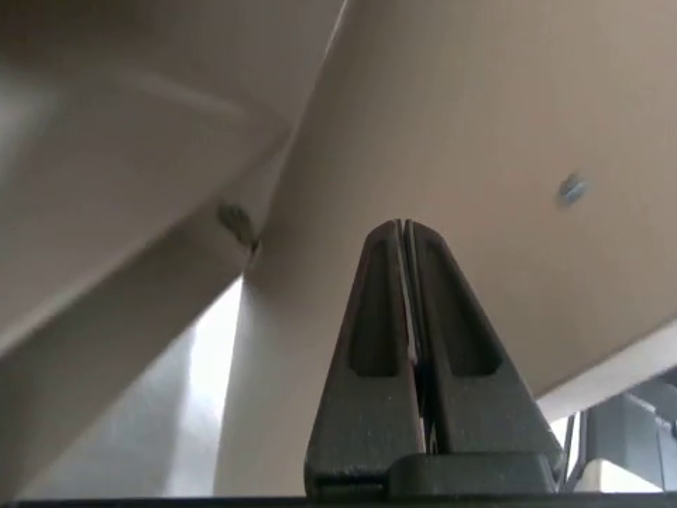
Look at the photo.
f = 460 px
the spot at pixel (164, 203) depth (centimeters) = 38.5
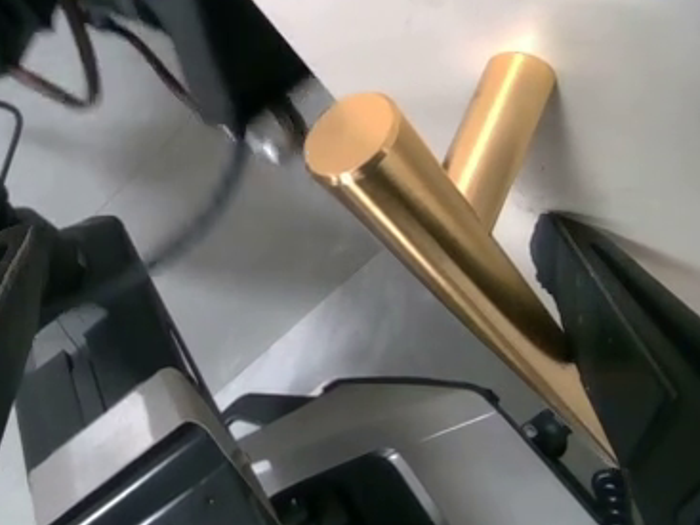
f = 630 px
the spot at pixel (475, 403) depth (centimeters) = 53.4
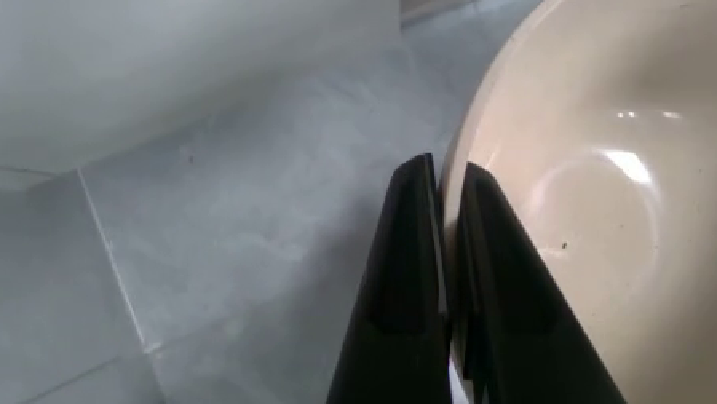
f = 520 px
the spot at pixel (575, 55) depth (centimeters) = 13.5
